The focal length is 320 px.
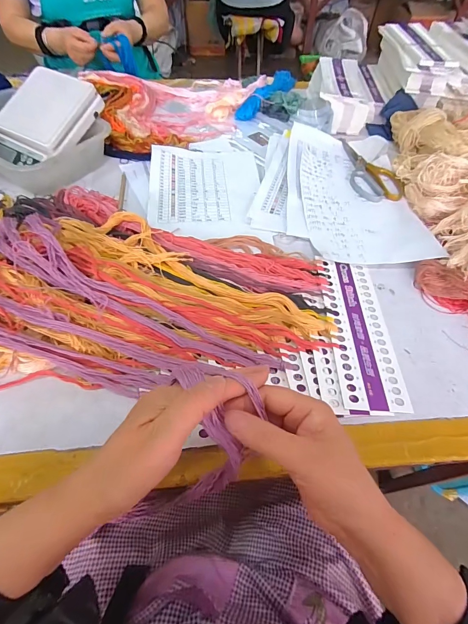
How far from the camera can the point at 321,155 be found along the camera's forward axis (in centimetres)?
67.0

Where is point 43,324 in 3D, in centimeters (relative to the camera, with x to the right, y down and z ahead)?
(-22.0, 1.5, 37.5)

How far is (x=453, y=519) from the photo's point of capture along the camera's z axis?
869mm

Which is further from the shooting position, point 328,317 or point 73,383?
point 328,317

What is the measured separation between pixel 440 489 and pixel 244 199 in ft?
2.85

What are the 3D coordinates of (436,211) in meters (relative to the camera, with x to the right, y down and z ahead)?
(0.350, -0.175, 0.555)

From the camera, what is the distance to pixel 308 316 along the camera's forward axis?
423mm

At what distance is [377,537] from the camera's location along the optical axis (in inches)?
8.51

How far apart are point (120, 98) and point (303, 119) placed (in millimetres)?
428

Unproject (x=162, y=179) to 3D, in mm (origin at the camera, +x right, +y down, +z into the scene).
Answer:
(-133, -247, 603)

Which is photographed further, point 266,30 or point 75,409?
point 266,30

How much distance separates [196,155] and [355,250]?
37.3 centimetres

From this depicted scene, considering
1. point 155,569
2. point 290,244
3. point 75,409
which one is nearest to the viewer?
point 75,409

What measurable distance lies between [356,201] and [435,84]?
0.37 m

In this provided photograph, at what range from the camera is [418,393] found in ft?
1.26

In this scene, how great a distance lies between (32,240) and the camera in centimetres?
40.9

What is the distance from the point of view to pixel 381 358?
40.8 centimetres

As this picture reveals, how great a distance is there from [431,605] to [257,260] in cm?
38.7

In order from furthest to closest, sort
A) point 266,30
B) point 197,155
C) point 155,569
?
point 266,30
point 197,155
point 155,569

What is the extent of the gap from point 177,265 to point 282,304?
15.2 cm

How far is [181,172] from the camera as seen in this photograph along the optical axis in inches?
24.59

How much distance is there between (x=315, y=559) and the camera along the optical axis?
412mm

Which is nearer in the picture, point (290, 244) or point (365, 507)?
point (365, 507)
